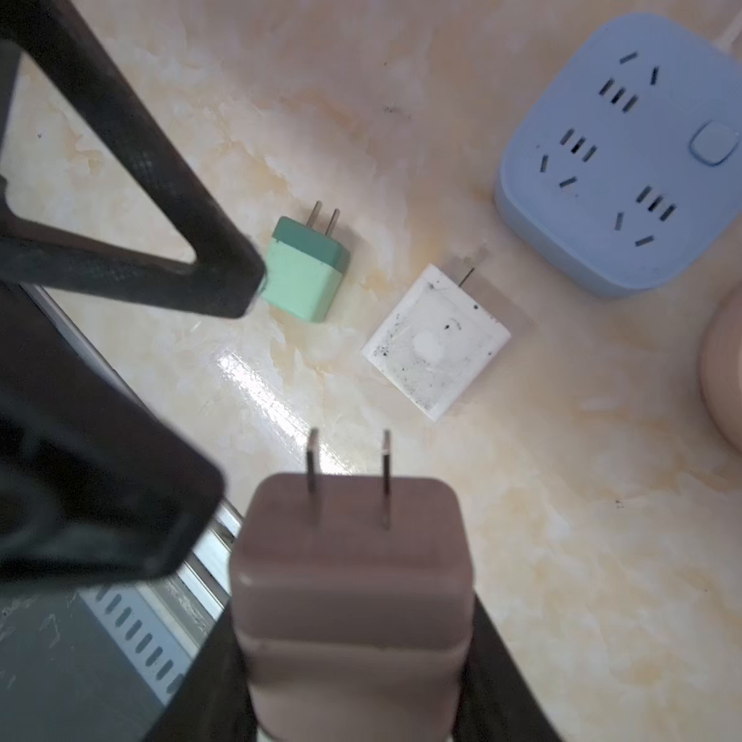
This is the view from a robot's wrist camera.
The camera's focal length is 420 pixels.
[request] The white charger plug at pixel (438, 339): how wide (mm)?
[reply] 51
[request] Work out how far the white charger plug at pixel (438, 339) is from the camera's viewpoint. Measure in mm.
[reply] 207
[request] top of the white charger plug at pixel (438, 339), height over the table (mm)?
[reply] 31
